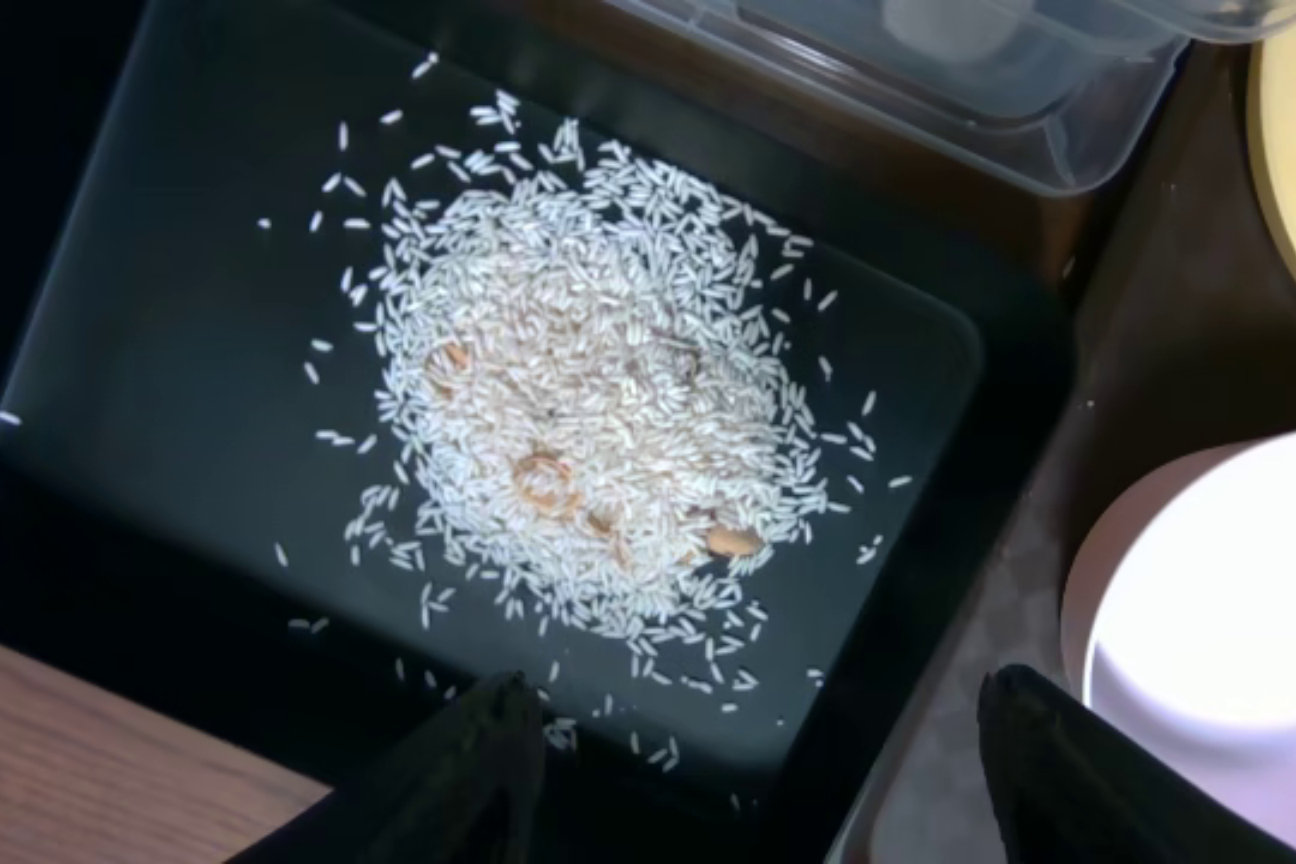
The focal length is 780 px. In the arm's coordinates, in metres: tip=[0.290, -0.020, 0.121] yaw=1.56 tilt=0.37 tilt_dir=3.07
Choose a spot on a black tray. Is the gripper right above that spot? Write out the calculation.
Black tray: pixel (164, 452)
Going straight down, the gripper lands at: (740, 514)
Offset right in the picture ≈ -0.165 m
Offset up in the picture ≈ 0.014 m
Picture right, in the arm's axes = (cos(yaw), sin(yaw)) = (cos(1.56), sin(1.56)) = (0.011, 1.000)
Picture up, in the arm's axes = (-sin(yaw), cos(yaw)) = (-1.000, 0.011)
Move = offset right · picture right + offset up · picture up = -0.165 · (0.011, 1.000) + 0.014 · (-1.000, 0.011) = (-0.016, -0.165) m
Goal = tip + move = (0.290, -0.020) + (-0.016, -0.165) = (0.274, -0.185) m
Length of the move = √((-0.016)² + (-0.165)²) = 0.166 m
Lined up (within 0.02 m)? 0.166 ≥ 0.02, so no
